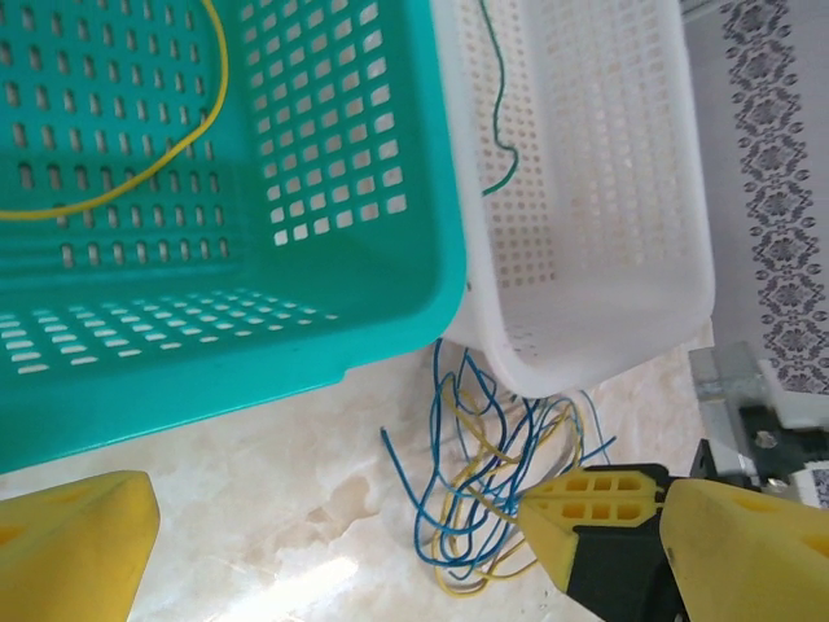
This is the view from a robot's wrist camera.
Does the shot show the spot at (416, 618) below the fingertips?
Yes.
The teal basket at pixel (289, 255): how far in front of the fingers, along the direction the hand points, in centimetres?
15.3 centimetres.
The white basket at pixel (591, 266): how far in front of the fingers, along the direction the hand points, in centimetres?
31.6 centimetres.
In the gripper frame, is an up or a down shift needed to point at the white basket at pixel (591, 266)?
Down.
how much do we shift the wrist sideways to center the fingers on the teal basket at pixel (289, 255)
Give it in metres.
Left 0.055 metres.
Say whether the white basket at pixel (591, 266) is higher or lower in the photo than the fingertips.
Higher.
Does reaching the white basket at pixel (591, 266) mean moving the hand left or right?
Right.
